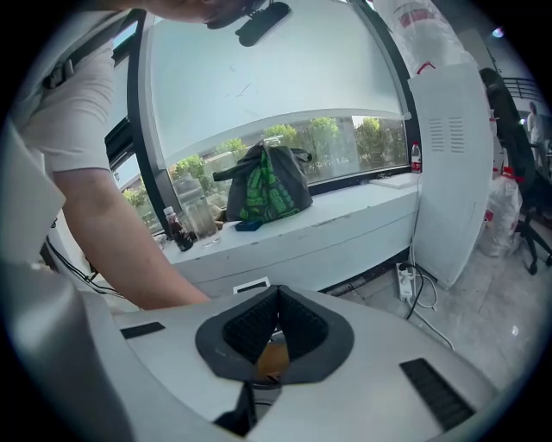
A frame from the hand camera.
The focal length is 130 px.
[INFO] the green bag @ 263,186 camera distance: 44 centimetres
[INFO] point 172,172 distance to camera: 58 centimetres
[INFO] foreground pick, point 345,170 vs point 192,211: point 192,211
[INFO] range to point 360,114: 58 centimetres
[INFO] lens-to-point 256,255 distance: 38 centimetres
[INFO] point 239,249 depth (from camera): 37 centimetres
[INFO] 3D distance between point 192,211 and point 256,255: 24 centimetres
